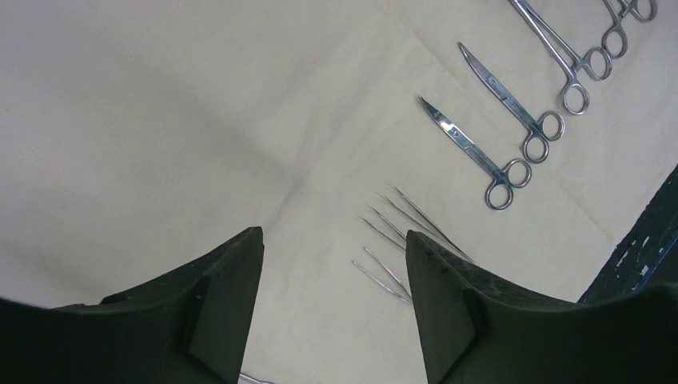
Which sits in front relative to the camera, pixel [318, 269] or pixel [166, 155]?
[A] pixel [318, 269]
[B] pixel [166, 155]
B
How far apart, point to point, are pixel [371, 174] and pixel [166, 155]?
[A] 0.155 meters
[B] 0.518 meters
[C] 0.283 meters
A
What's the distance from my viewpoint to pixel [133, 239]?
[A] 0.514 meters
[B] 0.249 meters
B
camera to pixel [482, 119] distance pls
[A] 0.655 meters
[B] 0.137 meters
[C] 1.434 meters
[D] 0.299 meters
D
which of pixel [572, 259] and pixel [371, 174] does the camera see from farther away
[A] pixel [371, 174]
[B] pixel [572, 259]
B
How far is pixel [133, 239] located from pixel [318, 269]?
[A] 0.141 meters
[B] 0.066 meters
A
